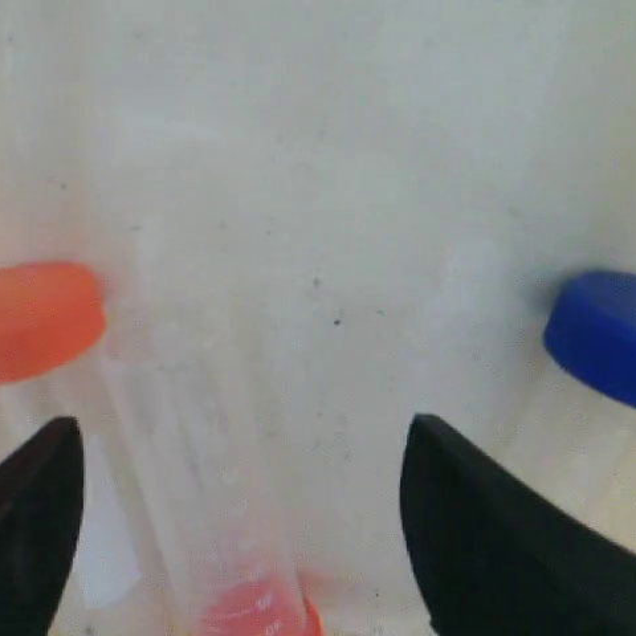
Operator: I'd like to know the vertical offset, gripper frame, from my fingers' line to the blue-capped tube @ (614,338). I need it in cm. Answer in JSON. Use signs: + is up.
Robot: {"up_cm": 2.5}
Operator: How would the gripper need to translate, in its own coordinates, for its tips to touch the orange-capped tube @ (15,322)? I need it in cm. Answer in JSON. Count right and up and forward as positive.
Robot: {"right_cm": -4.4, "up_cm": 2.2, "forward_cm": 1.6}
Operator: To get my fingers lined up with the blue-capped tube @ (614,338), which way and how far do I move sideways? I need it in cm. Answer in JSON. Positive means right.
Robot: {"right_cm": 6.4}
